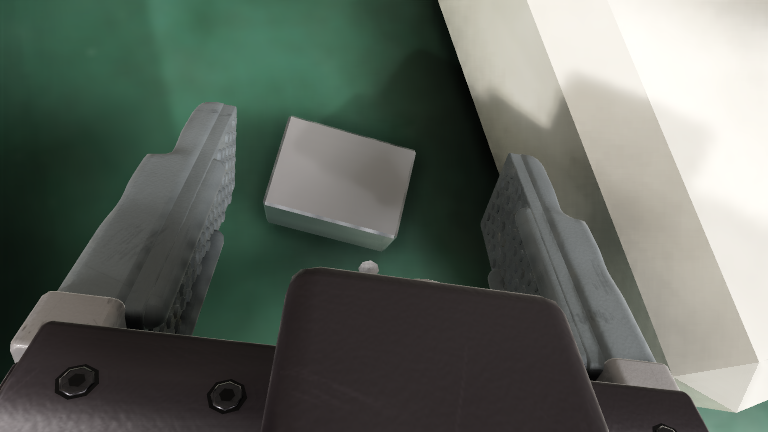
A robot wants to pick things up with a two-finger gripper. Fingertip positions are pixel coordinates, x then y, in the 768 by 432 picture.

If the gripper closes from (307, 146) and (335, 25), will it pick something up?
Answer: No

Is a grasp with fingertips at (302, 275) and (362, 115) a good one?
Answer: Yes

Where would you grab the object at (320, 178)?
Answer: [[318, 262], [354, 129]]

